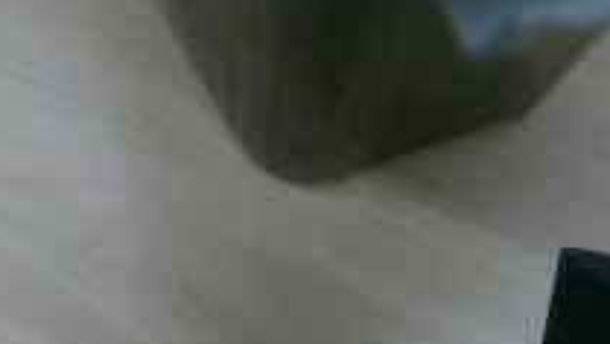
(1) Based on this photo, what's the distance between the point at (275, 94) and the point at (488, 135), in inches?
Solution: 4
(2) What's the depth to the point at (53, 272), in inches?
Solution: 8
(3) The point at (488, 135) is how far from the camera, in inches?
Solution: 10
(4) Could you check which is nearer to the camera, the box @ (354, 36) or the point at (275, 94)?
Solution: box @ (354, 36)
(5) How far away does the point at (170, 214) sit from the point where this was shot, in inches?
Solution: 9
